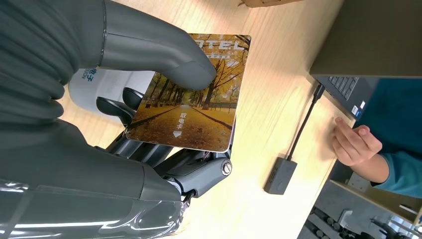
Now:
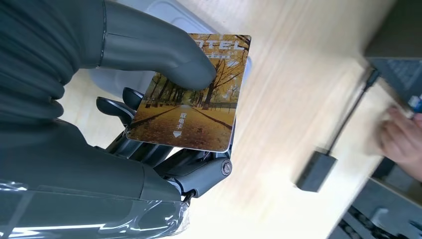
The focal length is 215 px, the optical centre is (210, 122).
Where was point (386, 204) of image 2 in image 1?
[350, 206]
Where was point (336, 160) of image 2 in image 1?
[296, 164]
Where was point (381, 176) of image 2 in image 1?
[344, 179]
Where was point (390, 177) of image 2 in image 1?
[351, 180]
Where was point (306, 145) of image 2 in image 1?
[269, 152]
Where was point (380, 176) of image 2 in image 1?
[343, 179]
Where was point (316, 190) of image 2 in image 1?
[282, 193]
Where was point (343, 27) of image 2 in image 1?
[291, 50]
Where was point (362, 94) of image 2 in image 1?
[312, 105]
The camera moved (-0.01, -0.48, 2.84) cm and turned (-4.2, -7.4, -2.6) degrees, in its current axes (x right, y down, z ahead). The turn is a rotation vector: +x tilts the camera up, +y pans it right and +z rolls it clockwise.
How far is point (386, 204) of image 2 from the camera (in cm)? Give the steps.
Match in image 1: (350, 206)
Lens distortion: small
Corrected for the turn = (350, 206) rotated by (4.2, 7.4, 2.6) degrees = (384, 203)
Shift in x = 384 − 386 = -2 px, too small to triangulate
Estimated depth ≈ 285.2 cm
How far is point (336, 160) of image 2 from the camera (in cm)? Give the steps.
Match in image 1: (296, 164)
Lens distortion: small
Corrected for the turn = (296, 164) rotated by (4.2, 7.4, 2.6) degrees = (327, 155)
Shift in x = 327 − 336 = -9 px, too small to triangulate
Estimated depth ≈ 36.3 cm
